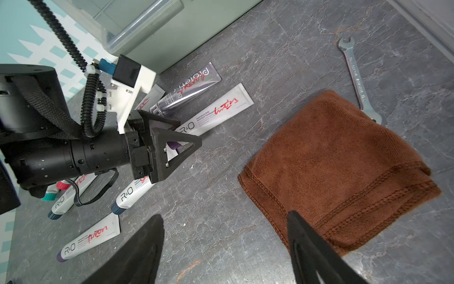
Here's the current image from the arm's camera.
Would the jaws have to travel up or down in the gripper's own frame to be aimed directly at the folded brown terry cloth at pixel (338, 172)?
Down.
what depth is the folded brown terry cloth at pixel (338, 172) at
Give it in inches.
7.8 inches.
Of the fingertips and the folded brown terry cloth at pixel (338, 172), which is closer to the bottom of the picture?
The fingertips.
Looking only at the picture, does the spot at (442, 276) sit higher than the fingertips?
No.
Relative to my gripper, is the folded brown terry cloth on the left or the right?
Right.
